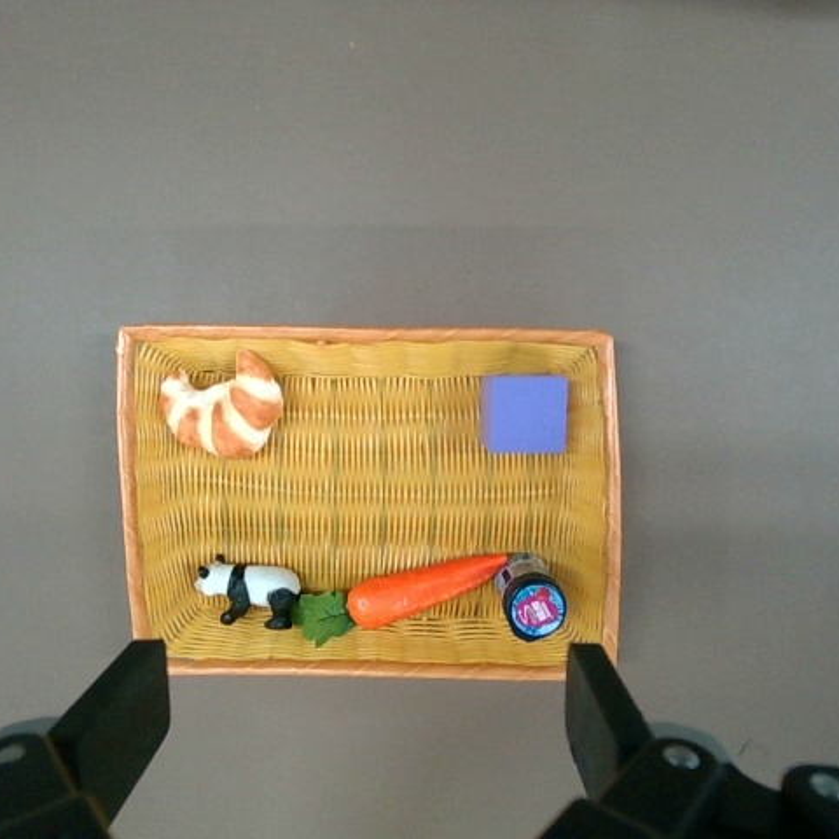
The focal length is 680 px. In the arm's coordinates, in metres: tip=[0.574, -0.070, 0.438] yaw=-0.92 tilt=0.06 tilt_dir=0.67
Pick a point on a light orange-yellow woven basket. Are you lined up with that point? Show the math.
Light orange-yellow woven basket: at (374, 479)
Going straight down, the gripper lands at: (399, 483)
Error right in the image ≈ -0.022 m
Error up in the image ≈ 0.004 m
Image right, in the arm's axes = (cos(yaw), sin(yaw)) = (cos(-0.92), sin(-0.92)) = (0.606, -0.796)
Image up, in the arm's axes = (-sin(yaw), cos(yaw)) = (0.796, 0.606)
Move = error right × image right + error up × image up = -0.022 × (0.606, -0.796) + 0.004 × (0.796, 0.606) = (-0.010, 0.020) m
Goal = tip + move = (0.574, -0.070) + (-0.010, 0.020) = (0.564, -0.050) m
Length of the move = √((-0.010)² + 0.020²) = 0.022 m
Lined up (within 0.02 m)? 0.022 ≥ 0.02, so no
